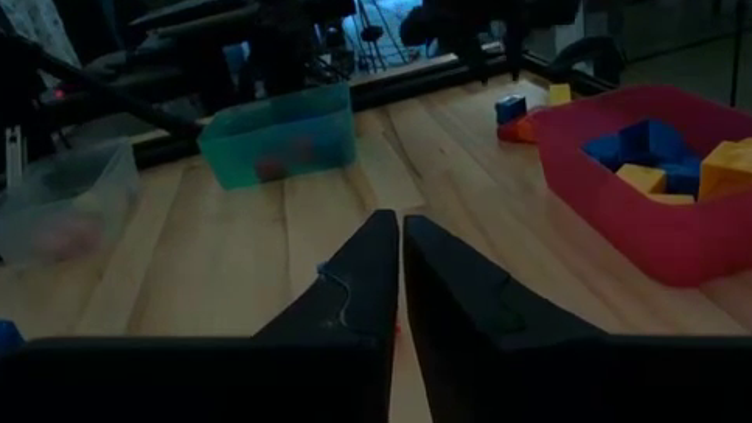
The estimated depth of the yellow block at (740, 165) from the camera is 312 millimetres.
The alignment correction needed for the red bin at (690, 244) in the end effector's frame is 188 millimetres to the right and 104 millimetres down.
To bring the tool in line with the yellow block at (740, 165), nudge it right.
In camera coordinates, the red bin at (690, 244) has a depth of 298 millimetres.
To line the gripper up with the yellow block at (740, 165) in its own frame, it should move 229 millimetres to the right and 65 millimetres down.
